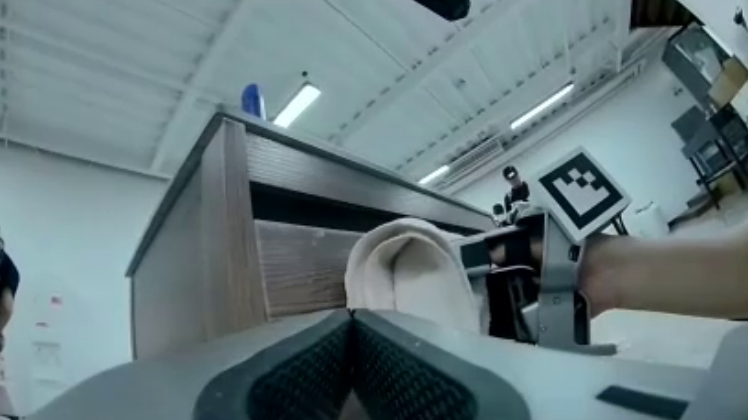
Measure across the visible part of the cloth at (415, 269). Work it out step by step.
True size ≈ 9.2 cm
Edges: (348, 255), (468, 280)
Size in the image = √((468 - 348)² + (280 - 255)²) = 123 px
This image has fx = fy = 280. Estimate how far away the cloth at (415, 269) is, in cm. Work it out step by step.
Distance from the camera = focal length × true size / size in the image = 280 × 9.2 / 123 = 20.9 cm
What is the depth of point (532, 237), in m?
0.19
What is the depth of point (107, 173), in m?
2.75
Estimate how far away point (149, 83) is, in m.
2.32
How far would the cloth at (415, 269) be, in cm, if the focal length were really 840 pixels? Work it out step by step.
Distance from the camera = focal length × true size / size in the image = 840 × 9.2 / 123 = 62.8 cm
